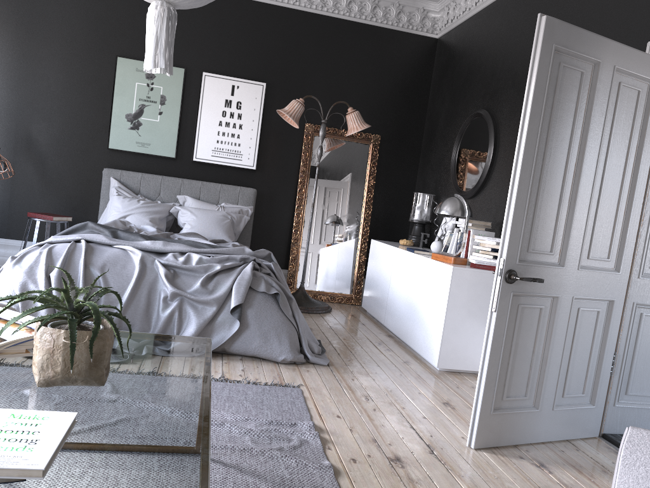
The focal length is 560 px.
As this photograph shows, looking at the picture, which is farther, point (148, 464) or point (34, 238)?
point (34, 238)

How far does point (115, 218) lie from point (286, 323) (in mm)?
2698

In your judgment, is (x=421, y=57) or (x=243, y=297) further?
(x=421, y=57)

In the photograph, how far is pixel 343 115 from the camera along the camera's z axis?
21.1 feet

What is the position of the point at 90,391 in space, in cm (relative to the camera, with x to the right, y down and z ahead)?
(-74, 43, 177)

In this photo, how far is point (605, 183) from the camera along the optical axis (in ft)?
10.9

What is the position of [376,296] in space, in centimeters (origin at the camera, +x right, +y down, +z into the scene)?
(59, 47, 637)

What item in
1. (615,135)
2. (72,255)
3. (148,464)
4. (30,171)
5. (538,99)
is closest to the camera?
(148,464)

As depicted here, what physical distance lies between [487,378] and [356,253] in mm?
4197

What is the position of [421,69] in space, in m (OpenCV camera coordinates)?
(1.25, -2.39, 7.26)

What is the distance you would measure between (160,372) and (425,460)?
1564 millimetres

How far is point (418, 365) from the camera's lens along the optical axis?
4748mm

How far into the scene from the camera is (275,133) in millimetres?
6995

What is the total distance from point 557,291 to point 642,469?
200 cm

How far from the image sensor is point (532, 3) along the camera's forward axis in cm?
504

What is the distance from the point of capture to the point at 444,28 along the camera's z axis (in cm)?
698

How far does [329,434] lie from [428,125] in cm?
507

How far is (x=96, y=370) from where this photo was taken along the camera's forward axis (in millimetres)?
1788

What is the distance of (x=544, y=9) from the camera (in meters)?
4.83

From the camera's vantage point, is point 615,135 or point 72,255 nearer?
point 615,135

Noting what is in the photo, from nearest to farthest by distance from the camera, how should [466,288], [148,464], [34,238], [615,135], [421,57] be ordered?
[148,464] → [615,135] → [466,288] → [34,238] → [421,57]

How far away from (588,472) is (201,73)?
18.8ft

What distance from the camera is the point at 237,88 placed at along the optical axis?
22.3 feet
